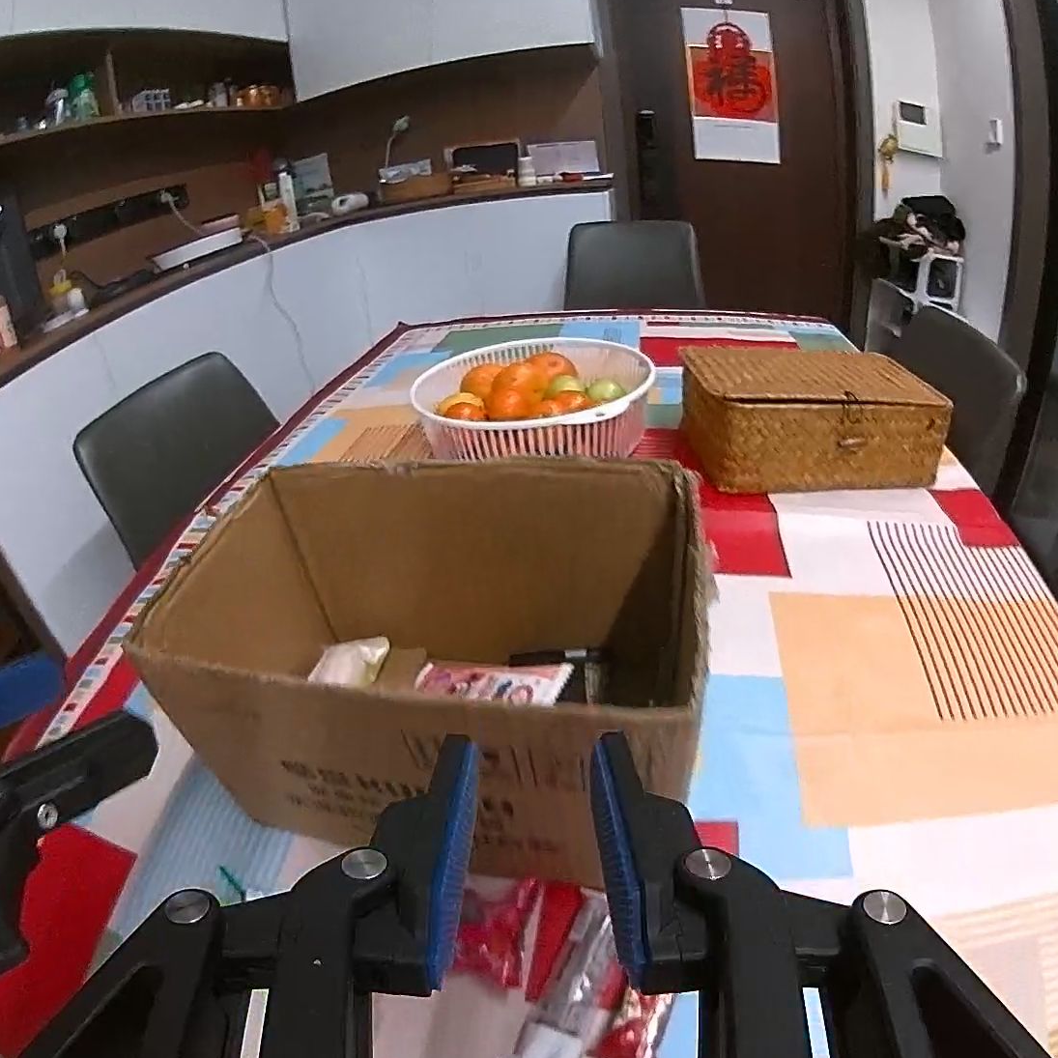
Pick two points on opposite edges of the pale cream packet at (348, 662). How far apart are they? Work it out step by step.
Actual span ≈ 4.1 cm
Endpoints: (317, 662), (384, 662)
Span in pixels = 384 − 317 = 67 px
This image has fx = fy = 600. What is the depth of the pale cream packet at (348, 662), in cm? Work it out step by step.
Depth = focal length × actual span / span in pixels = 600 × 4.1 / 67 = 36.7 cm
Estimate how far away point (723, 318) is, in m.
0.983
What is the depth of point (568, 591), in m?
0.322
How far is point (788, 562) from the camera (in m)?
0.431
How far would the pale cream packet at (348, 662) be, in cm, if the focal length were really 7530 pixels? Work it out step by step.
Depth = focal length × actual span / span in pixels = 7530 × 4.1 / 67 = 460.8 cm
